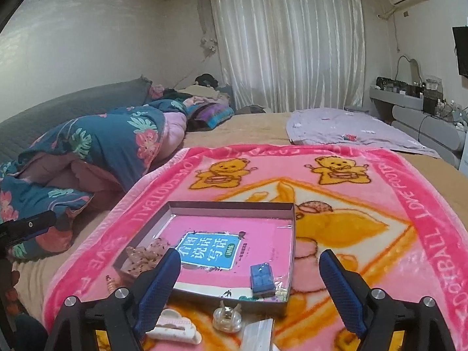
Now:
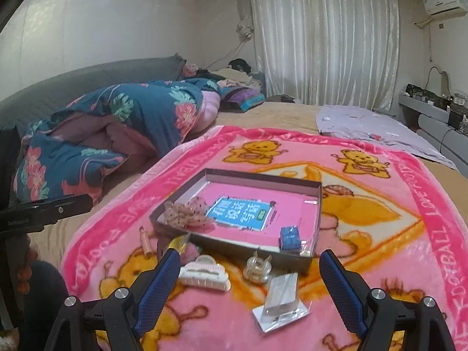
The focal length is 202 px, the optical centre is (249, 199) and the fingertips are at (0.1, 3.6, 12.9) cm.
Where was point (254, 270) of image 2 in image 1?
[221, 323]
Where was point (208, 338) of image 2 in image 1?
out of view
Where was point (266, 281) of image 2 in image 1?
[239, 330]
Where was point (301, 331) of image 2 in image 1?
out of view
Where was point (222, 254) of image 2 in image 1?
[190, 301]
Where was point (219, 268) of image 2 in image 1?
[185, 321]
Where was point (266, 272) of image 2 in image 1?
[236, 323]
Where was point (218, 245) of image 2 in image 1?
[183, 294]
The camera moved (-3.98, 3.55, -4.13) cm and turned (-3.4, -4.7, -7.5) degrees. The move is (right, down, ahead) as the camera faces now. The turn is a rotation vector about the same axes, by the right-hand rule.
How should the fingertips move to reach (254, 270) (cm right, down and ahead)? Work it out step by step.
Same point in image 1: (221, 323)
Lens distortion: too large to triangulate
Depth by eye ≈ 26.1 cm
Right of the camera ≈ 0.7 cm
Down from the camera ≈ 9.7 cm
From the fingertips = (right, down, depth) - fingertips = (0.7, 9.7, 26.1) - (0.1, 3.6, 12.9) = (0.6, 6.1, 13.2) cm
Is that point where the fingertips would close? no
